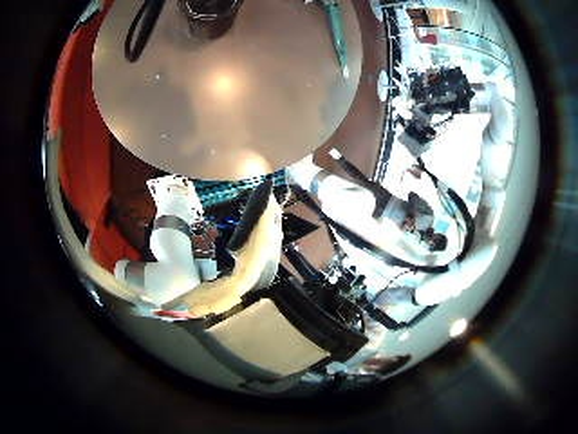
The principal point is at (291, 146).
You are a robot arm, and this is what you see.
Q1. Compute the depth of pixel (372, 116) in camera coordinates. (Unit: centimetres)
A1. 227.0 cm

Q2. Compute the depth of pixel (367, 167) in camera coordinates. (Unit: centimetres)
A2. 268.3 cm

Q3. Compute the depth of pixel (197, 140) in camera coordinates. (Unit: centimetres)
A3. 26.3 cm

Q4. Compute the depth of pixel (331, 103) in camera coordinates. (Unit: centimetres)
A4. 46.8 cm

Q5. Compute the depth of pixel (306, 174) in camera coordinates. (Unit: centimetres)
A5. 47.2 cm

Q6. Compute the depth of pixel (230, 111) in camera coordinates. (Unit: centimetres)
A6. 28.9 cm

